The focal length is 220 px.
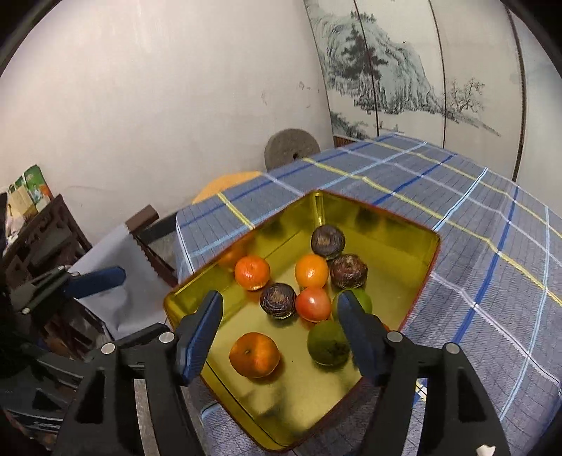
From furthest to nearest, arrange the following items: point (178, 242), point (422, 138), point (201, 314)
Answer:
1. point (422, 138)
2. point (178, 242)
3. point (201, 314)

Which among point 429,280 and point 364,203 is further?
point 364,203

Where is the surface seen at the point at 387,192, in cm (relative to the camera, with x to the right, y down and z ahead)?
(18.2, -7.7, 32.6)

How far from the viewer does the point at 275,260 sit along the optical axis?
0.861 ft

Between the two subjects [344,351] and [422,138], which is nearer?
[344,351]

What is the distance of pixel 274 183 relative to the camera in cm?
42.4

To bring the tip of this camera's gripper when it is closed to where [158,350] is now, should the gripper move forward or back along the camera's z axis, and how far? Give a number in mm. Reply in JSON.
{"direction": "back", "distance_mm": 66}

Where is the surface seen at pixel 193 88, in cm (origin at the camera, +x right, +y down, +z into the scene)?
(-57.4, -99.6, 109.9)

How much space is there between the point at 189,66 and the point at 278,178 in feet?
4.253

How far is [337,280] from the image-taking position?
0.204 meters

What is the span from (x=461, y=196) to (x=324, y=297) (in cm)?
32.7

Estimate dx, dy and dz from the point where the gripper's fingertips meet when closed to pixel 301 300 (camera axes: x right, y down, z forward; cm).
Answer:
(1.8, 1.8, 5.6)

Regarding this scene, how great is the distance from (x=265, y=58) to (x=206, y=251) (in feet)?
5.126

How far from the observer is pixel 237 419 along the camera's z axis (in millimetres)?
99

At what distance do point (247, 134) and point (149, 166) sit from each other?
74.1cm

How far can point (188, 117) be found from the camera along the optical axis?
1193mm

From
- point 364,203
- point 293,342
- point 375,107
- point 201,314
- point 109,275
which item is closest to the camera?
point 201,314

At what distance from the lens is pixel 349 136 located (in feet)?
4.857

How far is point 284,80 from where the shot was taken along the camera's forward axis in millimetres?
1308

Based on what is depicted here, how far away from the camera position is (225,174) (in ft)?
5.020

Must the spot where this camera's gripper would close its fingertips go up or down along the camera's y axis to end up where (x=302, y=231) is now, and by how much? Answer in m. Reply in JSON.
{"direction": "up", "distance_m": 0.046}

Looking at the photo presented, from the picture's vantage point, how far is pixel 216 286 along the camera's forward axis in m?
0.230

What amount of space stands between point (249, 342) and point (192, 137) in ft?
4.860

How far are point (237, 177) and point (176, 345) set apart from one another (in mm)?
895

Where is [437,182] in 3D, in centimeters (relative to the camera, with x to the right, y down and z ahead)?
(30.3, -10.6, 32.3)

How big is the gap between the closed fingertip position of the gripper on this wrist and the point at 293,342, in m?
0.078

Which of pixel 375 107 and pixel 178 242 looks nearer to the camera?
pixel 178 242
